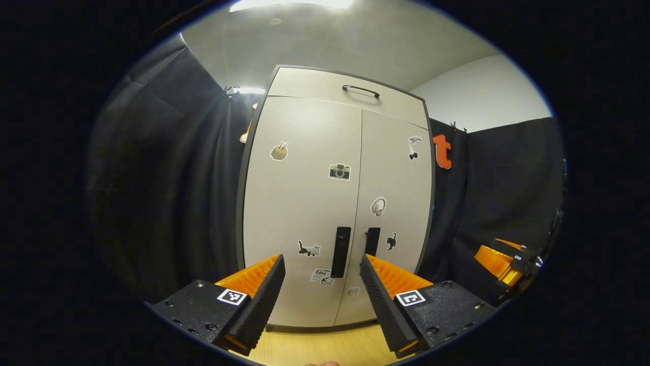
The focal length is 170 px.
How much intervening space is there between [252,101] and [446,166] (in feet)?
4.08

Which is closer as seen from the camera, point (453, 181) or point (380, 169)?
point (380, 169)

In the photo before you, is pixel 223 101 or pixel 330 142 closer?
pixel 330 142

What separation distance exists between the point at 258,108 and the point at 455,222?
1.27 meters

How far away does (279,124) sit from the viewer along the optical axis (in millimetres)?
276

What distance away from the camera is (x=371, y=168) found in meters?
0.32

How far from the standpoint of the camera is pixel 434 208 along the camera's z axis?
86.6 centimetres

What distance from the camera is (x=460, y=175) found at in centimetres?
85.6

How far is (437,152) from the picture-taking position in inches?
33.02

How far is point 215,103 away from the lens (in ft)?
1.78

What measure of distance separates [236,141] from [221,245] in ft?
1.75

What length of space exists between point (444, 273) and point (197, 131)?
1.71 m

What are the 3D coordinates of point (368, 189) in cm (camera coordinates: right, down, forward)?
(8.6, 1.2, 31.4)

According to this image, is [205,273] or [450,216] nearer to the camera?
[205,273]

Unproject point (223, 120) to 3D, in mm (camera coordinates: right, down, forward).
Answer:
(-471, -335, 590)

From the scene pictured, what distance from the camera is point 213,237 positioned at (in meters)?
0.54

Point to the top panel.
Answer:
[360,90]

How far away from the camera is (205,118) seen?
1.668 feet
